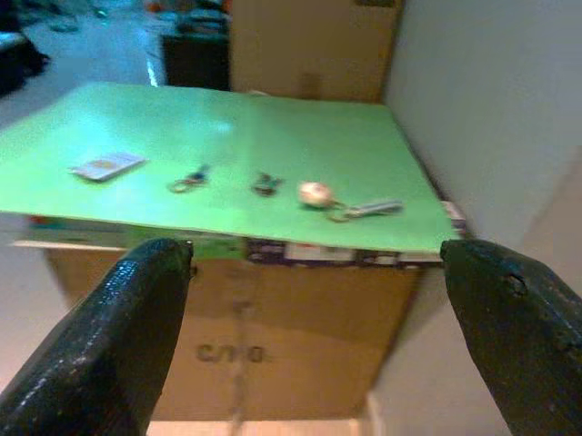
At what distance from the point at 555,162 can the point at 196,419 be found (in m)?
0.770

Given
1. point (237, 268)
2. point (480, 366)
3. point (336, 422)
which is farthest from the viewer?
point (336, 422)

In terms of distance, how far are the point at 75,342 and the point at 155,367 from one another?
0.83 inches

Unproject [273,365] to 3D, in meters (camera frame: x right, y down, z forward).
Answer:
(-0.031, 0.261, 0.645)

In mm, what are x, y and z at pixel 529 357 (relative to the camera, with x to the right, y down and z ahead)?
(44, 26, 68)

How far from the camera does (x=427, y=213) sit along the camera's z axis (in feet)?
1.464

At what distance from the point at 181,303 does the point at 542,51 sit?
1.279 ft

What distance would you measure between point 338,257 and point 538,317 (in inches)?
13.55

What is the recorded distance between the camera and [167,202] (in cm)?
41.8

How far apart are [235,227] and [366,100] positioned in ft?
1.724

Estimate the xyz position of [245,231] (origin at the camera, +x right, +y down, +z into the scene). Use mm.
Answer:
(-48, 16, 388)

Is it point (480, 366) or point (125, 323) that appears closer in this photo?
point (125, 323)

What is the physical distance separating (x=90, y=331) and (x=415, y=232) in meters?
0.396

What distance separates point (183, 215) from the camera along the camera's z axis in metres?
0.400

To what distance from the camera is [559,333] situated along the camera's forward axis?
0.061 meters

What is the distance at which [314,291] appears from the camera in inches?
20.49

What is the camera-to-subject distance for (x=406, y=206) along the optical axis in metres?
0.455

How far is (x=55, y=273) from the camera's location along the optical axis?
1.611 ft

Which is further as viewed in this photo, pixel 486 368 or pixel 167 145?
pixel 167 145

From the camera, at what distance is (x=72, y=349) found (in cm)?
5.6

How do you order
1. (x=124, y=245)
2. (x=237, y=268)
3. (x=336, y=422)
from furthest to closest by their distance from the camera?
1. (x=336, y=422)
2. (x=237, y=268)
3. (x=124, y=245)

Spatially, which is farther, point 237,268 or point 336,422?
point 336,422

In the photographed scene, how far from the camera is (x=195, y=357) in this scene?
61.5 centimetres
